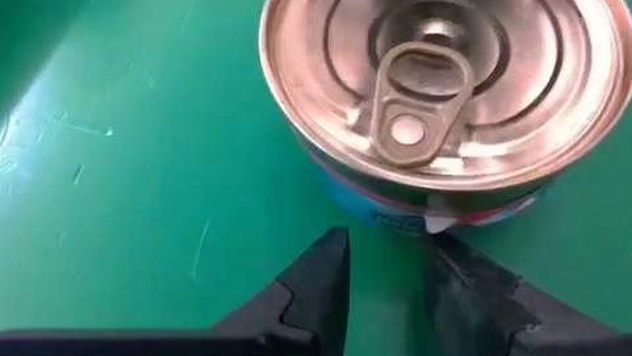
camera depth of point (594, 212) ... 11.6 centimeters.
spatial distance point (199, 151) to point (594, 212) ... 12.1 centimeters.
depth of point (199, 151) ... 13.9 centimeters.
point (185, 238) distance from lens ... 12.8 centimeters.
